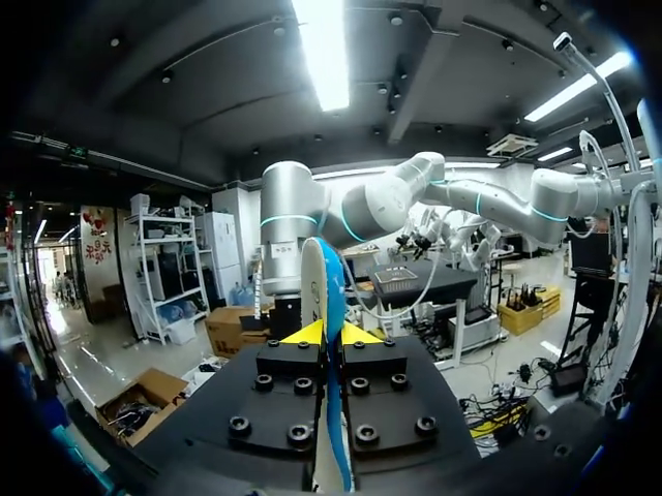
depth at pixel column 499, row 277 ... 1.89 meters
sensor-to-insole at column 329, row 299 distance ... 0.11 meters
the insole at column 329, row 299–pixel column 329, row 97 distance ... 2.27 meters
